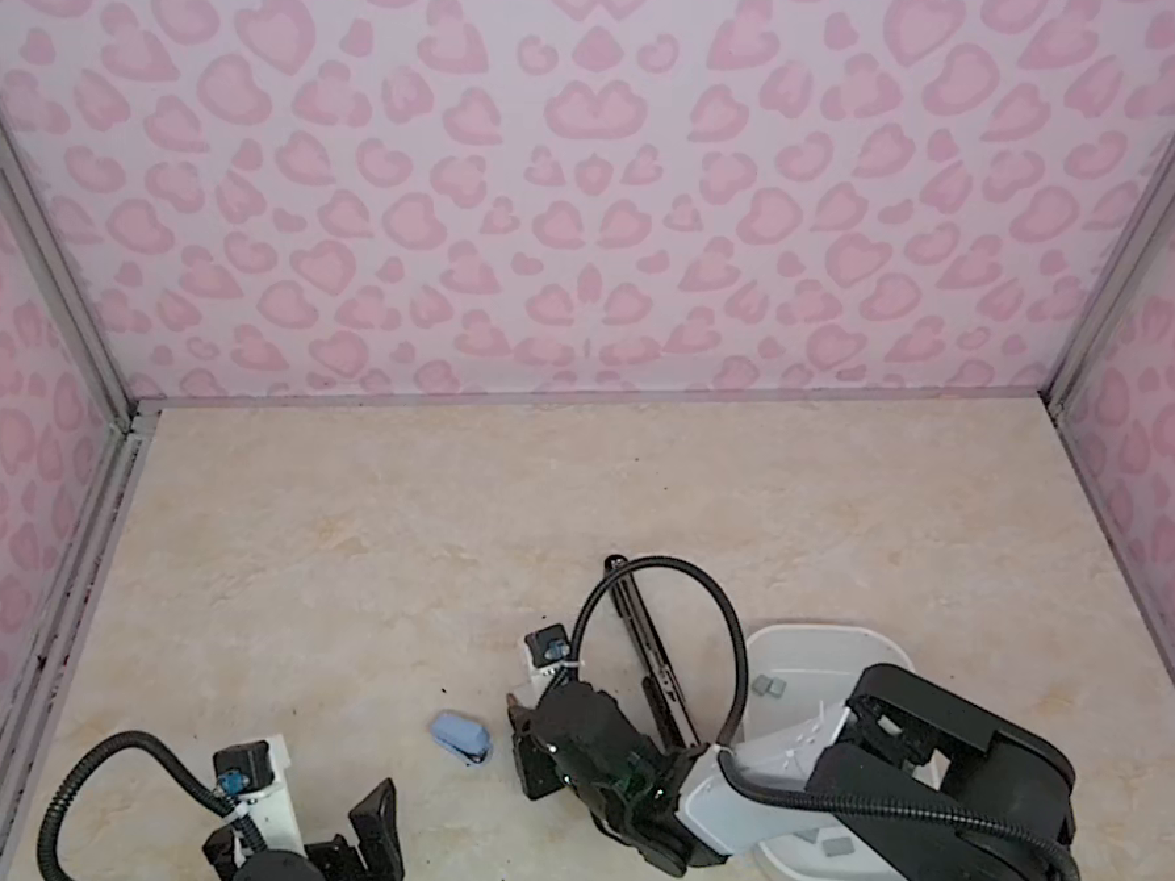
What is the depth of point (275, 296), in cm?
114.6
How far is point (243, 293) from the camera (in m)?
1.143
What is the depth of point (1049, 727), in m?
0.954
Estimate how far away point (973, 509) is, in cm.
112.7
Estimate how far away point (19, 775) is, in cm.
94.7
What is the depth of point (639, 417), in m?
1.216
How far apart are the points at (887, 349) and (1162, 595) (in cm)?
40.8
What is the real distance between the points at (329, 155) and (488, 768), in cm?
63.7
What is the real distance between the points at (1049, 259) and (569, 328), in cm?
55.1
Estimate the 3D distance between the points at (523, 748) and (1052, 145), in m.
0.807
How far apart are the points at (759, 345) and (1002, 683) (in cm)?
47.7
